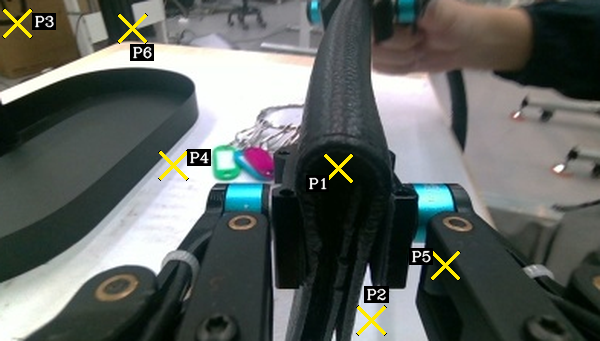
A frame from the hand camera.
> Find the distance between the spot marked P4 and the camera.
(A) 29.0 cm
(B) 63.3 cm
A
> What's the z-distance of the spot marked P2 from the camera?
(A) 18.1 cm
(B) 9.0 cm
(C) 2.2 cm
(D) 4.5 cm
A
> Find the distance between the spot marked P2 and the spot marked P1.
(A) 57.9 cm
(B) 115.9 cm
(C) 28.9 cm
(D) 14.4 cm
D
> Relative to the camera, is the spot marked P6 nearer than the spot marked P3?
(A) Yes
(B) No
A
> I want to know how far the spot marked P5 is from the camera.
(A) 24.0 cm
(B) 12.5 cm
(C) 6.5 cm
C
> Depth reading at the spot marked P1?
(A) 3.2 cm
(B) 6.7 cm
B
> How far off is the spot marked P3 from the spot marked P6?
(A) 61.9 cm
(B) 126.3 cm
B
